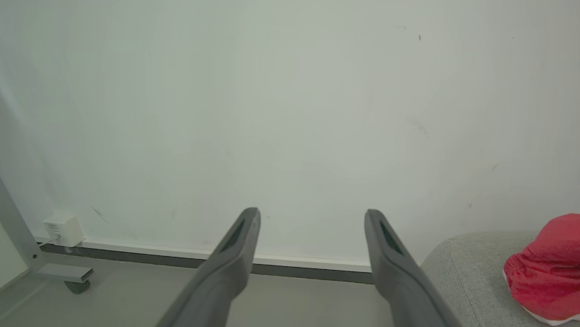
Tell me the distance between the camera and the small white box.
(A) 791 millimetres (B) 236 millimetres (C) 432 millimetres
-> (A)
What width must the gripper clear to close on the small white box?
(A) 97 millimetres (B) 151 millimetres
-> (A)
